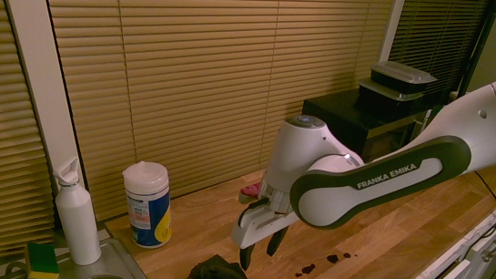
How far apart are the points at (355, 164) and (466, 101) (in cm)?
18.5
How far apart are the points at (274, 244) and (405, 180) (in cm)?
39.2
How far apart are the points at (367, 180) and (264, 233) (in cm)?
27.1
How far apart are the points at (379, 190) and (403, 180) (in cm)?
3.4
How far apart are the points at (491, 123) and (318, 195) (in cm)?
24.3
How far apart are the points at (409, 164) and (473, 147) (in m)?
0.082
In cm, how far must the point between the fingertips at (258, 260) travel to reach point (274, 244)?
5.2
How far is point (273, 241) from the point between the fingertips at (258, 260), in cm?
5.6
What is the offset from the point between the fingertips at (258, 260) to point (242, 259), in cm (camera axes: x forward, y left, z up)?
-4.3, 3.5, 1.0
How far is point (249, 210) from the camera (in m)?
0.675
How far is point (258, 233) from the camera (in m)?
0.716
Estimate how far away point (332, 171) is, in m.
0.563
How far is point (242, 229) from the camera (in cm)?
68.7
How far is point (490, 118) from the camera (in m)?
0.473
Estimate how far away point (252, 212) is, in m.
0.681
